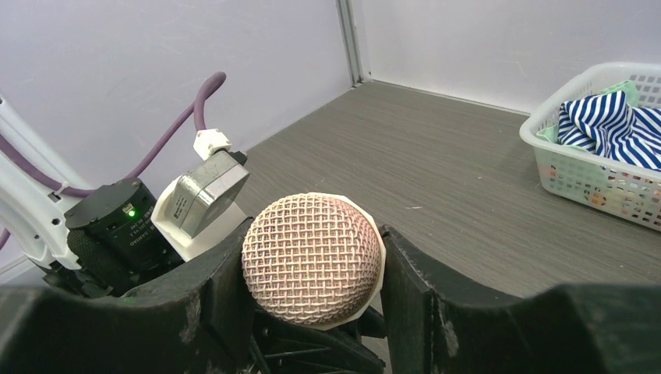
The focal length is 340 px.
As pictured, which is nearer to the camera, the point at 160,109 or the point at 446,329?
the point at 446,329

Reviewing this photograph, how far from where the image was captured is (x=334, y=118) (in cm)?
81.8

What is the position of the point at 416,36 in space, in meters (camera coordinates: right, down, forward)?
(0.211, -0.364, 0.785)

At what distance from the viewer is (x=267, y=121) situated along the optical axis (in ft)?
2.896

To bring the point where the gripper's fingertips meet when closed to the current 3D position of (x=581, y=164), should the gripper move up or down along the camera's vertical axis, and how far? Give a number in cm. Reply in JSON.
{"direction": "up", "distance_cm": 5.1}

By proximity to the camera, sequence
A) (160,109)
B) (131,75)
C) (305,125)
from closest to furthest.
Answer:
(131,75) < (160,109) < (305,125)

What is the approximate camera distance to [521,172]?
53.1 cm

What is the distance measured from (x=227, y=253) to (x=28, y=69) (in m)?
0.688

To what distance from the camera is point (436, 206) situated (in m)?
0.519

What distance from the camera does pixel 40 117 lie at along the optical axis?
1.939 ft

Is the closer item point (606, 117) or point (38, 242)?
point (38, 242)

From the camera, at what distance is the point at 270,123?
35.08 inches

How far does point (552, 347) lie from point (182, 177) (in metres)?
0.184

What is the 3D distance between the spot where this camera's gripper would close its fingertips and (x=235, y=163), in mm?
89

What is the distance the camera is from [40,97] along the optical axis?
581 millimetres

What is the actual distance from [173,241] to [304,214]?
126 mm

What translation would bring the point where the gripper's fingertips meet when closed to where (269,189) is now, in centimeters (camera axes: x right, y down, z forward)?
(-10.7, -2.1, 50.4)

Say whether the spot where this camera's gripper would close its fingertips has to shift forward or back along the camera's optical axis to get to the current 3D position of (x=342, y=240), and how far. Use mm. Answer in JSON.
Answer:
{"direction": "back", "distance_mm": 39}

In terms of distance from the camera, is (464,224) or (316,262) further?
(464,224)

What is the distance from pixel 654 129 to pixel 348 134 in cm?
49.7

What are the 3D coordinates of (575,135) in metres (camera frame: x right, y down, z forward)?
(0.330, -0.073, 0.441)

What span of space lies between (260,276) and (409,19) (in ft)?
2.682

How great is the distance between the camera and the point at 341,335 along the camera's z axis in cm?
22.5

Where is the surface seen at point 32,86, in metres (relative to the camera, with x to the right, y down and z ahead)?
(-0.502, -0.180, 0.569)

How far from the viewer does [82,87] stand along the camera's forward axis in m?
0.612

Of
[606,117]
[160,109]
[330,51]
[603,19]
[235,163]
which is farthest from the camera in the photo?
[330,51]

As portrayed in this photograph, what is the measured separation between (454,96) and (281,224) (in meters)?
0.775
